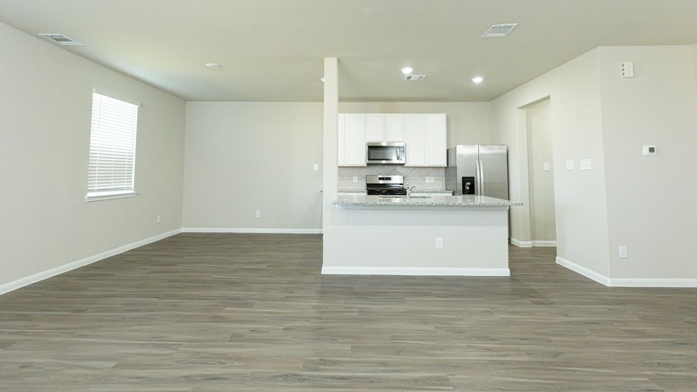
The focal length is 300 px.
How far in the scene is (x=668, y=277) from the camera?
326 centimetres

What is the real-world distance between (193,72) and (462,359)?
189 inches

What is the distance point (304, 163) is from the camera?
20.5 ft

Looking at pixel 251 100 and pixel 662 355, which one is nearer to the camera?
pixel 662 355

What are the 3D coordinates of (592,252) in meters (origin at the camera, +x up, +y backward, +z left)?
(-0.66, -3.53, -2.86)

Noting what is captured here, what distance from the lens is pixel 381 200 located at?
142 inches

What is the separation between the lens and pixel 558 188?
13.4 ft

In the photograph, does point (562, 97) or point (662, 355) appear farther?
point (562, 97)

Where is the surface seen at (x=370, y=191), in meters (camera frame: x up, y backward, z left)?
(0.08, -5.80, -0.43)

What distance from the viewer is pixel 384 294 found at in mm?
2986

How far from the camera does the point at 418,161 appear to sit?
5734 mm

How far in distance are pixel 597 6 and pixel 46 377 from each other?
472 cm

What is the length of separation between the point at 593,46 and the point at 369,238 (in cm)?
334

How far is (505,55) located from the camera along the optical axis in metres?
3.69

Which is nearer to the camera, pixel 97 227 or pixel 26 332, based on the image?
pixel 26 332

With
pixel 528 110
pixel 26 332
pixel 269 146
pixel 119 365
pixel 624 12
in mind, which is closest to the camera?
pixel 119 365

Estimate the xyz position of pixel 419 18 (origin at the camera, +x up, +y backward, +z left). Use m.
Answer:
(1.66, -2.81, -0.67)

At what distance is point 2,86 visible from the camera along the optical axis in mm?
2947

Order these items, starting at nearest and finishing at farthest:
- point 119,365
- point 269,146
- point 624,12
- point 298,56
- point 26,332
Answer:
point 119,365 < point 26,332 < point 624,12 < point 298,56 < point 269,146

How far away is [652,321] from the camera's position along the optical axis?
240 cm

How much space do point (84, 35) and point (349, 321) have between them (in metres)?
3.99

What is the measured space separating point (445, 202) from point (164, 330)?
2941 mm

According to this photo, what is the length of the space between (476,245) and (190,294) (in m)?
3.17
